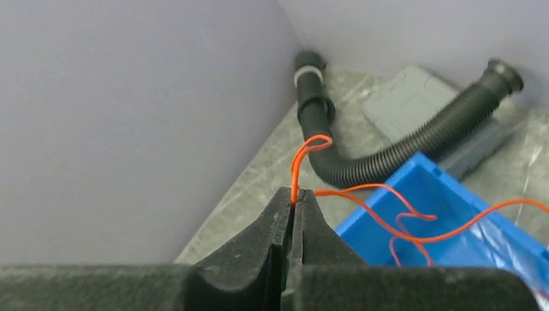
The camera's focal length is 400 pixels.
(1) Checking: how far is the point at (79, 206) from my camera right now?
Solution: 65.7 cm.
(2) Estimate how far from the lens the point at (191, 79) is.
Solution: 70.7 cm.
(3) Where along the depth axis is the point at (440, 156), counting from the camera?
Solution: 48.6 cm.
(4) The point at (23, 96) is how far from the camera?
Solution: 56.8 cm.
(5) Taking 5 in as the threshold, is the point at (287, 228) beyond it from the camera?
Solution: No.
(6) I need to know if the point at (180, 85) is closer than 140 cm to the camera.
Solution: Yes.
